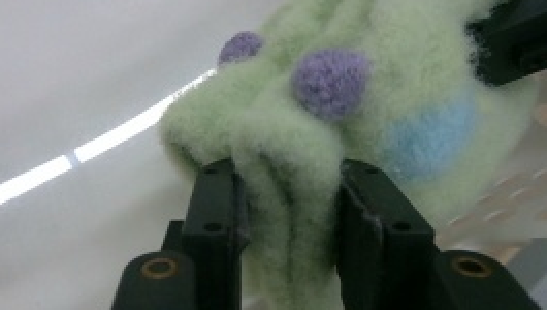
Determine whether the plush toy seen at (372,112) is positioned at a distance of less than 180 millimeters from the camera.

Yes

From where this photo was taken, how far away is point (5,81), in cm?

14.6 centimeters or so.

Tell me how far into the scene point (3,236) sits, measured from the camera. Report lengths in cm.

I'd say 13.4 centimeters.

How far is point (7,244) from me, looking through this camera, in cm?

I'd estimate 13.4 centimeters.

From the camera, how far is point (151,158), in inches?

Looks like 6.3 inches.

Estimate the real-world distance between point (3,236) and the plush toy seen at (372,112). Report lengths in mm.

roughly 117 millimeters

